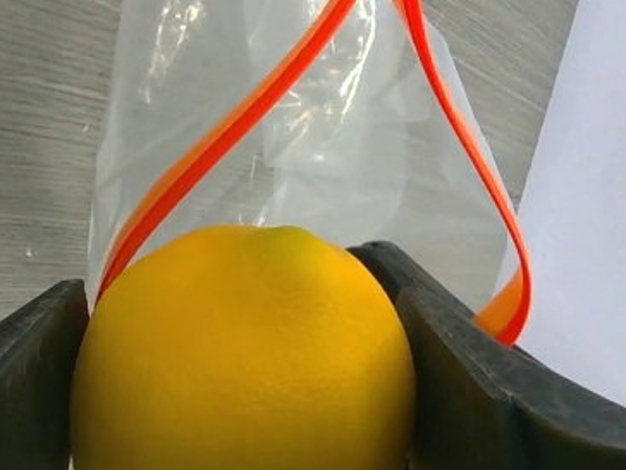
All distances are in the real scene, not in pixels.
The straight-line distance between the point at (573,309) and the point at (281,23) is 19 inches.
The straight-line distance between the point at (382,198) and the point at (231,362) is 14 inches.
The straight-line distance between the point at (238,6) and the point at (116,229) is 5 inches.
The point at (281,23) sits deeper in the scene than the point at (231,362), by 9 inches.
